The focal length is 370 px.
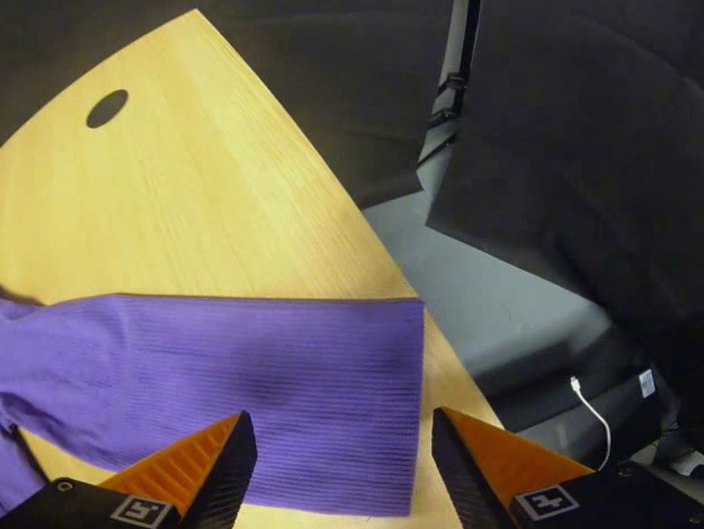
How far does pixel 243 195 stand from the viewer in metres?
0.22

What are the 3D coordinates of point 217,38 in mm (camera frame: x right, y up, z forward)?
(-133, 264, 286)

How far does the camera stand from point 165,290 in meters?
0.21

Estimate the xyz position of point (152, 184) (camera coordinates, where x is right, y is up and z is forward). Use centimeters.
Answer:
(-14.8, 6.9, 23.6)

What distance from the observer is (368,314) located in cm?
18.6

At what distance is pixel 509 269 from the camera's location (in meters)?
0.92

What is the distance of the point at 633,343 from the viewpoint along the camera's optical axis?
747 mm

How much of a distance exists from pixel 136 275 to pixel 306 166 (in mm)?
142

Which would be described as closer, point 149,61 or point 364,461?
point 364,461

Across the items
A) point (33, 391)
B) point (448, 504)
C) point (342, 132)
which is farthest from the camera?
point (342, 132)

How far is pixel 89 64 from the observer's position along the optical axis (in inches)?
11.93

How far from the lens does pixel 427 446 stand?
16.6 centimetres

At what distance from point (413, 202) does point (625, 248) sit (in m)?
0.60

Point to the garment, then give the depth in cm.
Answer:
(81, 371), 19.2 cm

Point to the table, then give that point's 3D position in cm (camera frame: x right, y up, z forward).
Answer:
[194, 192], at (-10.8, 5.7, 22.8)

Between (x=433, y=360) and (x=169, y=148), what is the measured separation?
252mm

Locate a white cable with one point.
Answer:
[594, 413]

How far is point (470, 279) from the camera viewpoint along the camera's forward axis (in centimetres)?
93.6

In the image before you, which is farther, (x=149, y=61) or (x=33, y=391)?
(x=149, y=61)

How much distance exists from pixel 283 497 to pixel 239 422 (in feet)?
0.26
